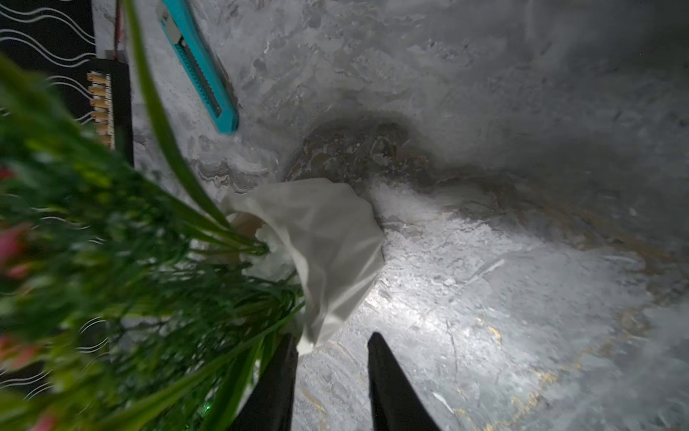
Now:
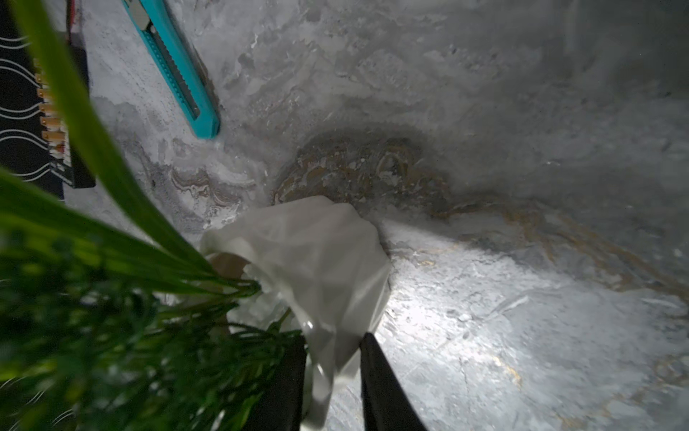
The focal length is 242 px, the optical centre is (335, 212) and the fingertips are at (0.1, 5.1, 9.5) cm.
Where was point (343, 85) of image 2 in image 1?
[340, 80]
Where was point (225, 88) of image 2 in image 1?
[242, 89]
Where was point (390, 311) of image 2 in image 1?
[385, 280]
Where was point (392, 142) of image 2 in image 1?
[383, 127]
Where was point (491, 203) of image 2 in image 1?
[468, 177]
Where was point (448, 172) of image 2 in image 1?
[430, 151]
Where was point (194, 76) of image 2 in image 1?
[216, 80]
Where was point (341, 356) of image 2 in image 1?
[329, 294]
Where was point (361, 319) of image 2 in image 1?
[348, 270]
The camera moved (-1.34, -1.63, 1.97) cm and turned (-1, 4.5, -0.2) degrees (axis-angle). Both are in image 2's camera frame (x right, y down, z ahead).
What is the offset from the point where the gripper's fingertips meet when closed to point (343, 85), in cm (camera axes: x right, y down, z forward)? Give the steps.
Match in image 1: (340, 80)
Lens distortion: small
With the camera's turn undone = (340, 80) rotated by (1, -4.5, 0.2) degrees = (321, 74)
Shift in x = 321 − 343 = -22 px
Pixels from centre = 321 − 335 = -14 px
Depth = (focal length × move right − pixels from centre × move ahead) / shift = (242 × (-1.34) − (-14) × 1.97) / (-22) = (-324.28 − (-27.58)) / (-22) = -296.7 / (-22) = 13.5 cm
Right of the camera ≈ 0.5 cm
Down from the camera ≈ -6.6 cm
Offset = (right, down, depth) − fingertips = (0.5, -6.6, 13.5) − (0.1, 5.1, 9.5) = (0.4, -11.7, 4.0) cm
Would closing now pinch that exact spot? no
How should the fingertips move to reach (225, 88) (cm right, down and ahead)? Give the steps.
Match in image 1: (242, 89)
Lens distortion: small
With the camera's turn undone = (242, 89) rotated by (1, -4.5, 0.2) degrees = (219, 79)
Shift in y = 79 − 88 = -9 px, too small to triangulate
Depth by eye ≈ 18.0 cm
Right of the camera ≈ -8.2 cm
Down from the camera ≈ -8.6 cm
Offset = (right, down, depth) − fingertips = (-8.2, -8.6, 18.0) − (0.1, 5.1, 9.5) = (-8.3, -13.7, 8.5) cm
Would closing now pinch that exact spot? no
